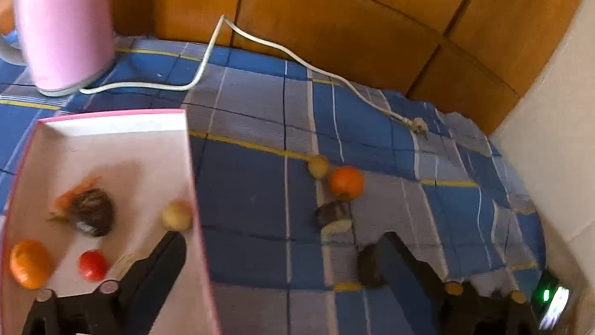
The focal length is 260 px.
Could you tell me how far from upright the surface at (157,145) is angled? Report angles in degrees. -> 88°
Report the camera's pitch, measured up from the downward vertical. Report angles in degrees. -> 42°
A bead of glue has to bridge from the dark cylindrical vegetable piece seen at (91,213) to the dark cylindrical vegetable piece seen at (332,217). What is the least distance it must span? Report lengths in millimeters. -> 182mm
